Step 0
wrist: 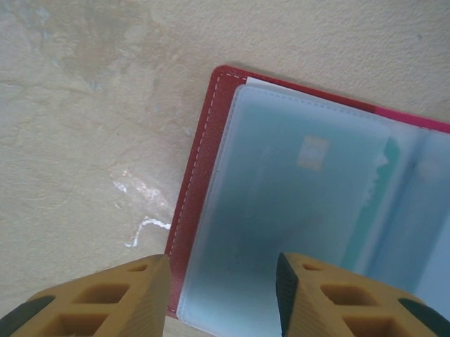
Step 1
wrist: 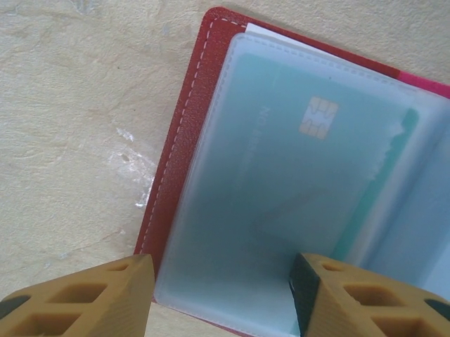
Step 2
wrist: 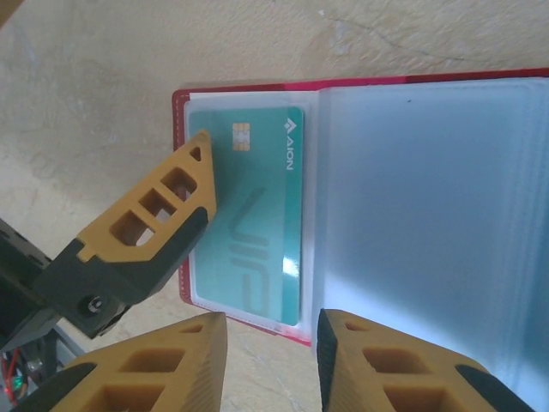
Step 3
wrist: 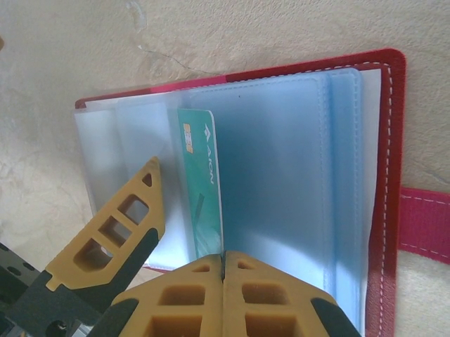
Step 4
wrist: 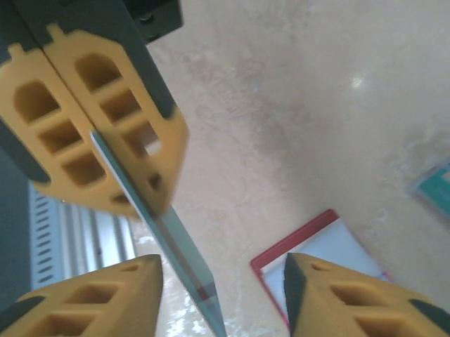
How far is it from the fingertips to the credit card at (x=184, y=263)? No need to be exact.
About 14 mm.
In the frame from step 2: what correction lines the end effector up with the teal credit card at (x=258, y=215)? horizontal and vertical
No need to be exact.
7 mm to the left; 7 mm up.
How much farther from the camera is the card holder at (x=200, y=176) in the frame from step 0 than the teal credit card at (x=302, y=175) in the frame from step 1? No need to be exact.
25 mm.
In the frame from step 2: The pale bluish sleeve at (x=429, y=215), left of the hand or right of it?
Right.
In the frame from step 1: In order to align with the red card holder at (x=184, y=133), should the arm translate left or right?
Left.
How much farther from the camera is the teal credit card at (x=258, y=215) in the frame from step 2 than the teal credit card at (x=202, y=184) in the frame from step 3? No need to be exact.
38 mm.
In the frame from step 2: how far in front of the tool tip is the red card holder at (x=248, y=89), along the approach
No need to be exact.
About 73 mm.
